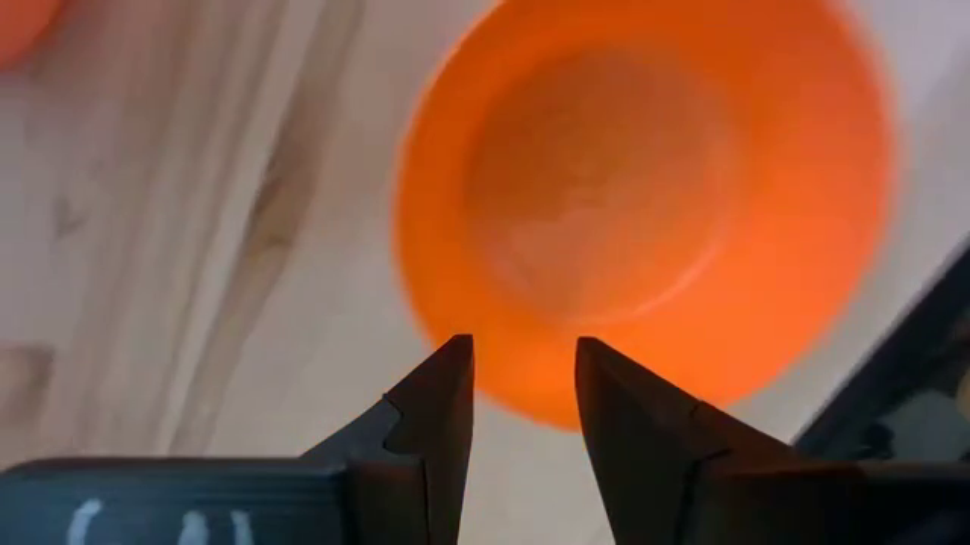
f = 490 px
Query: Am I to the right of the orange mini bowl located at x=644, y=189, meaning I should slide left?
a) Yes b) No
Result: b) No
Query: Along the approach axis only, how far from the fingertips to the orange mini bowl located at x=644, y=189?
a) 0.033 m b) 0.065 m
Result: b) 0.065 m
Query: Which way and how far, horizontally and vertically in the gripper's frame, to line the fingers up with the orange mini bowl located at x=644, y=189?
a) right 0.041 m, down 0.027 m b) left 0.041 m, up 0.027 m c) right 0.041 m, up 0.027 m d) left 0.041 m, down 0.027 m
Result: c) right 0.041 m, up 0.027 m
